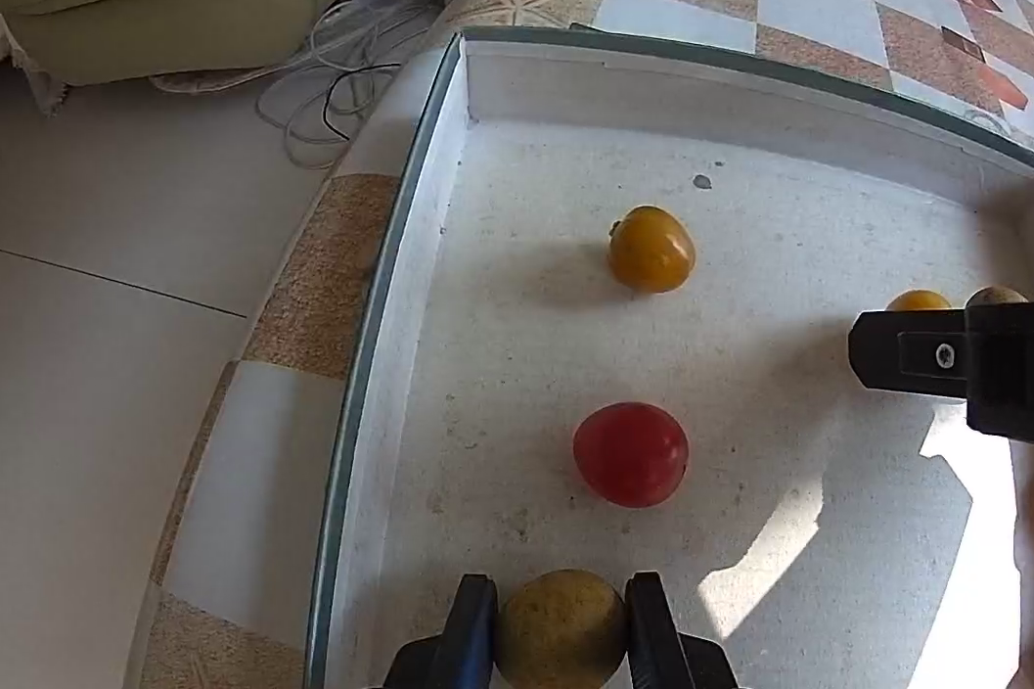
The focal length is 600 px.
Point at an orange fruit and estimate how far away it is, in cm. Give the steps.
Location: (651, 248)
Edges: (610, 230), (692, 272)
Span in pixels = sqrt((692 - 610)**2 + (272 - 230)**2) = 92 px
Real span ~ 2.3 cm
Depth = focal length * real span / span in pixels = 600 * 2.3 / 92 = 15.0 cm
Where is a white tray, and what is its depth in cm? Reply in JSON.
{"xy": [751, 91], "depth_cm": 15.3}
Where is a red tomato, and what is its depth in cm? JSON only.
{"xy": [629, 452], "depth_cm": 12.1}
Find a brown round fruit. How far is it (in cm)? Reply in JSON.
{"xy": [561, 637], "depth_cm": 10.6}
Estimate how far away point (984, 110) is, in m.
0.196
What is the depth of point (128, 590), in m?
0.674
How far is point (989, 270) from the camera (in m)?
0.164
